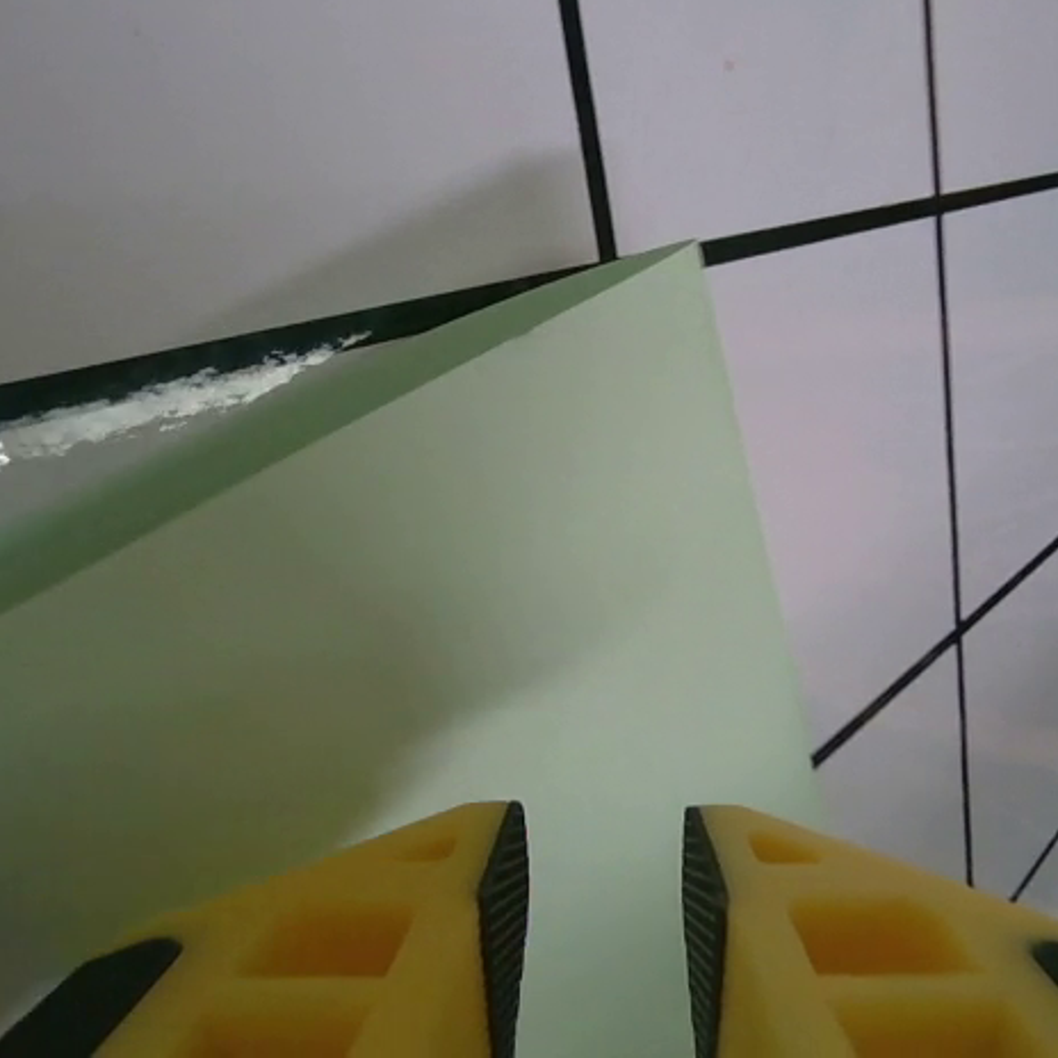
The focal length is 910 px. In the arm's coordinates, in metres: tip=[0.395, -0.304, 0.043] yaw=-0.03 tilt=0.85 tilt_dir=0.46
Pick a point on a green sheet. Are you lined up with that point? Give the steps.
Green sheet: at (457, 573)
Spot straight below the gripper: (459, 777)
Offset right in the picture ≈ -0.001 m
Offset up in the picture ≈ 0.026 m
Picture right, in the arm's axes = (cos(yaw), sin(yaw)) = (cos(-0.03), sin(-0.03)) = (1.000, -0.030)
Picture up, in the arm's axes = (-sin(yaw), cos(yaw)) = (0.030, 1.000)
Move = offset right × picture right + offset up × picture up = -0.001 × (1.000, -0.030) + 0.026 × (0.030, 1.000) = (0.000, 0.026) m
Goal = tip + move = (0.395, -0.304) + (0.000, 0.026) = (0.395, -0.278) m
Distance to move = √(0.000² + 0.026²) = 0.026 m
Lined up (within 0.02 m)? 0.026 ≥ 0.02, so no
